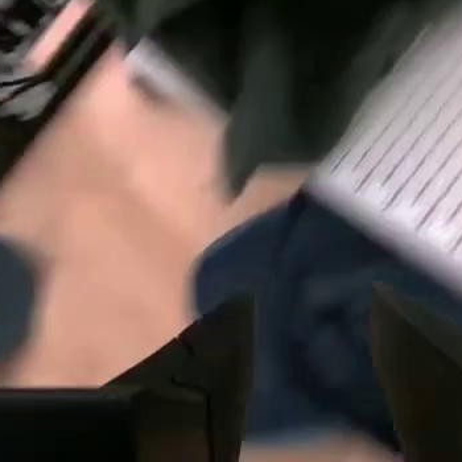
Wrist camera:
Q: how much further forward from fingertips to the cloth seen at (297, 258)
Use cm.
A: 21.0
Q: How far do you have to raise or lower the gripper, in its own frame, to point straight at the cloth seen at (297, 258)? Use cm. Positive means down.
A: 8.5
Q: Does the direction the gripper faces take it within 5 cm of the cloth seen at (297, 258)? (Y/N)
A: N
